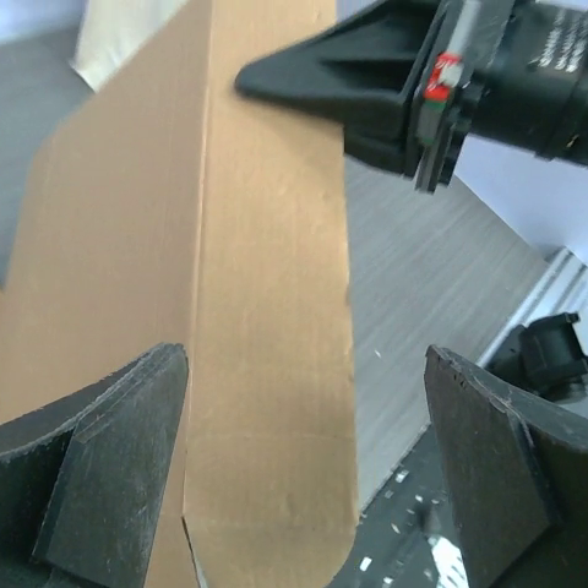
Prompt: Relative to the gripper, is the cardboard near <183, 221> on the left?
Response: yes

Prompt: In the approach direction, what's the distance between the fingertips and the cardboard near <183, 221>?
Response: 70 millimetres ahead.

